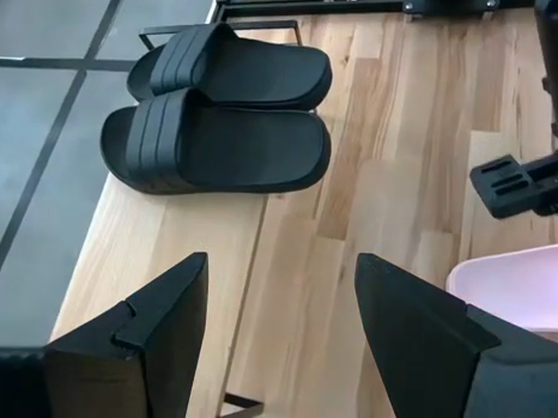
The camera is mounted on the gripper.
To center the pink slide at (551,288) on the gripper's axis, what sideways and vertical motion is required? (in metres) right 0.305 metres, then down 0.166 metres
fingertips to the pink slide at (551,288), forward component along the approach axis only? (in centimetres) 25.8 centimetres
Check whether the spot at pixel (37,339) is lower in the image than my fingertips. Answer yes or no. yes
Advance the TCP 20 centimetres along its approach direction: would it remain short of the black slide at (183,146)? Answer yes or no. yes
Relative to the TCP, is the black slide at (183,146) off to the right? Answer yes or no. no
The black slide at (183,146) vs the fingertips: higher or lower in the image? higher
